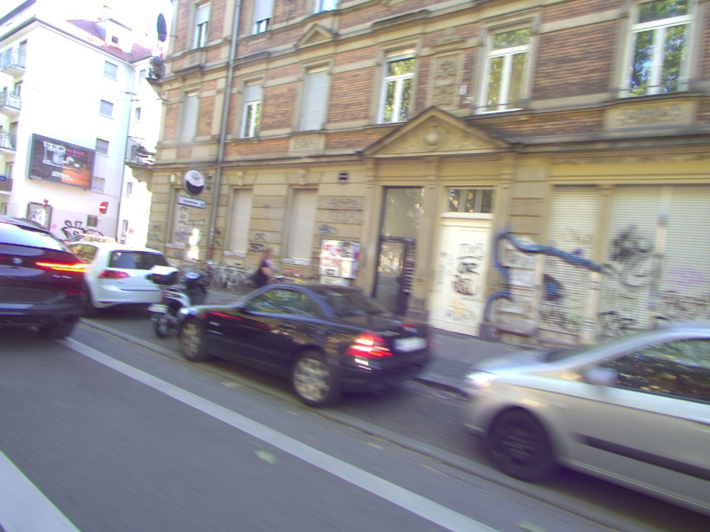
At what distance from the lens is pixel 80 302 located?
6.23m

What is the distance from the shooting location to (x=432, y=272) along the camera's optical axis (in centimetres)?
1132

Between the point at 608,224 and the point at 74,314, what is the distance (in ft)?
31.9

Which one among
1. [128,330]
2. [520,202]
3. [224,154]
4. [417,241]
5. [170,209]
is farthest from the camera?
[170,209]

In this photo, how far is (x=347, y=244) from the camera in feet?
41.6

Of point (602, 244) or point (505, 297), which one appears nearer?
point (602, 244)

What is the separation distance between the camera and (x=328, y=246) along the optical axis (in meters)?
13.0

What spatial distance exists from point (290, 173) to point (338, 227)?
9.56 ft

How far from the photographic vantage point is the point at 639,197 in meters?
8.77

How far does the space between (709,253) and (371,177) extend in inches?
319

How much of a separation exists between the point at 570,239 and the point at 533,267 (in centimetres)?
102

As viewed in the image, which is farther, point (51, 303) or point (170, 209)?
point (170, 209)

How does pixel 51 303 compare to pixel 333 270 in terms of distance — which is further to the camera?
pixel 333 270

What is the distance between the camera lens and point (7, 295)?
5573mm

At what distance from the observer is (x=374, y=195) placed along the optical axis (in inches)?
495

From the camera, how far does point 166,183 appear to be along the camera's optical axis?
19.0m

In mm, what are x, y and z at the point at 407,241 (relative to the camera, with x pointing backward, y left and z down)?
(-12103, -1457, -649)

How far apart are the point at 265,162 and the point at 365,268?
5498mm

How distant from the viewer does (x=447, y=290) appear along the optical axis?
11.2 meters

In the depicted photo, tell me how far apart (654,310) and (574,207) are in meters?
2.63

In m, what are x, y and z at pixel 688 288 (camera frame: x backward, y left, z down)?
(-8.13, -6.51, 0.42)

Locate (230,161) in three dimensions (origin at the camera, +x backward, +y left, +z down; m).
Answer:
(-16.73, 4.62, -3.75)

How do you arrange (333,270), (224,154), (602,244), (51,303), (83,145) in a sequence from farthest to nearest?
1. (83,145)
2. (224,154)
3. (333,270)
4. (602,244)
5. (51,303)
